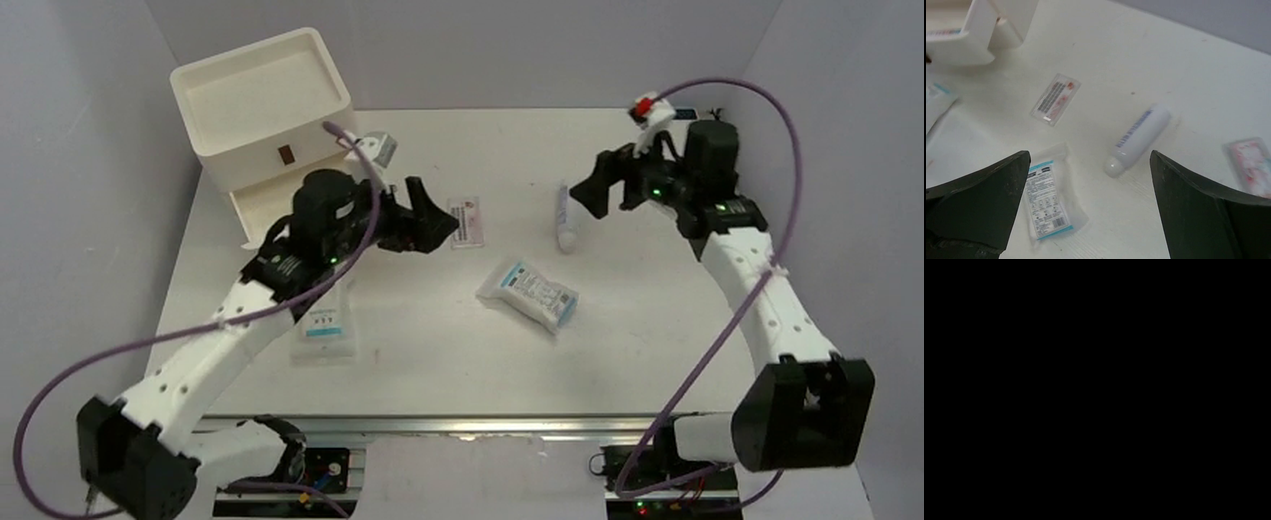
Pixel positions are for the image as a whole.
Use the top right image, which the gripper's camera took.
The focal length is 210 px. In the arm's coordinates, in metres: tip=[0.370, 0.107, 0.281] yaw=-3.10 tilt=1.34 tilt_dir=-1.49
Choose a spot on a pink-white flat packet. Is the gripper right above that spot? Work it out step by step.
Pink-white flat packet: pixel (1056, 98)
Going straight down, the gripper lands at: (1116, 204)
Gap right in the image ≈ -0.132 m
Gap up in the image ≈ 0.232 m
Image right, in the arm's axes = (cos(yaw), sin(yaw)) = (cos(-3.10), sin(-3.10)) = (-0.999, -0.042)
Image up, in the arm's axes = (-sin(yaw), cos(yaw)) = (0.042, -0.999)
Move = gap right · image right + gap up · image up = -0.132 · (-0.999, -0.042) + 0.232 · (0.042, -0.999) = (0.142, -0.226) m
New position = tip + move = (0.370, 0.107) + (0.142, -0.226) = (0.512, -0.119) m
Distance to move = √(0.142² + (-0.226)²) = 0.267 m
Lined up (within 0.02 m)? 0.267 ≥ 0.02, so no
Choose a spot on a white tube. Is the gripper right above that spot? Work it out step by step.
White tube: pixel (1139, 139)
Going straight down, the gripper lands at: (1116, 204)
Gap right in the image ≈ 0.048 m
Gap up in the image ≈ 0.108 m
Image right, in the arm's axes = (cos(yaw), sin(yaw)) = (cos(-3.10), sin(-3.10)) = (-0.999, -0.042)
Image up, in the arm's axes = (-sin(yaw), cos(yaw)) = (0.042, -0.999)
Move = gap right · image right + gap up · image up = 0.048 · (-0.999, -0.042) + 0.108 · (0.042, -0.999) = (-0.043, -0.110) m
New position = tip + move = (0.370, 0.107) + (-0.043, -0.110) = (0.327, -0.003) m
Distance to move = √((-0.043)² + (-0.110)²) = 0.118 m
Lined up (within 0.02 m)? 0.118 ≥ 0.02, so no
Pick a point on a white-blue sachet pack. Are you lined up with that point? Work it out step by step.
White-blue sachet pack: pixel (1047, 200)
Going straight down, the gripper lands at: (1116, 204)
Gap right in the image ≈ -0.114 m
Gap up in the image ≈ 0.001 m
Image right, in the arm's axes = (cos(yaw), sin(yaw)) = (cos(-3.10), sin(-3.10)) = (-0.999, -0.042)
Image up, in the arm's axes = (-sin(yaw), cos(yaw)) = (0.042, -0.999)
Move = gap right · image right + gap up · image up = -0.114 · (-0.999, -0.042) + 0.001 · (0.042, -0.999) = (0.114, 0.004) m
New position = tip + move = (0.370, 0.107) + (0.114, 0.004) = (0.484, 0.111) m
Distance to move = √(0.114² + 0.004²) = 0.114 m
Lined up (within 0.02 m)? 0.114 ≥ 0.02, so no
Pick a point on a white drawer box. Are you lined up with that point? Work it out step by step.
White drawer box: pixel (985, 27)
Going straight down, the gripper lands at: (1116, 204)
Gap right in the image ≈ -0.258 m
Gap up in the image ≈ 0.340 m
Image right, in the arm's axes = (cos(yaw), sin(yaw)) = (cos(-3.10), sin(-3.10)) = (-0.999, -0.042)
Image up, in the arm's axes = (-sin(yaw), cos(yaw)) = (0.042, -0.999)
Move = gap right · image right + gap up · image up = -0.258 · (-0.999, -0.042) + 0.340 · (0.042, -0.999) = (0.272, -0.329) m
New position = tip + move = (0.370, 0.107) + (0.272, -0.329) = (0.642, -0.222) m
Distance to move = √(0.272² + (-0.329)²) = 0.427 m
Lined up (within 0.02 m)? 0.427 ≥ 0.02, so no
